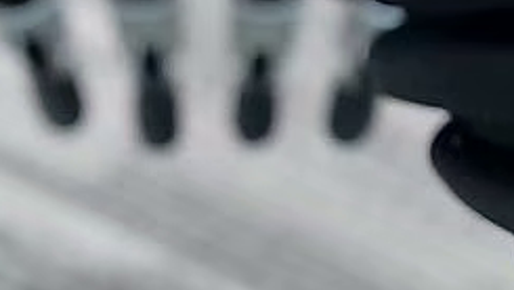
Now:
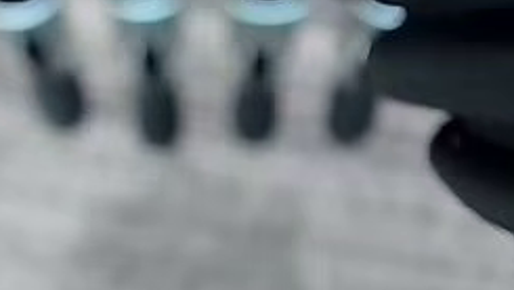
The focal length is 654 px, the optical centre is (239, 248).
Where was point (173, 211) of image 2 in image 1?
out of view
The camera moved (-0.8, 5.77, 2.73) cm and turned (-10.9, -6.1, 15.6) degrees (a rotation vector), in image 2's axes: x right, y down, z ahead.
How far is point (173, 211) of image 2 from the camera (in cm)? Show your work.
Match in image 1: out of view, so can't triangulate
Estimated depth ≈ 28.9 cm
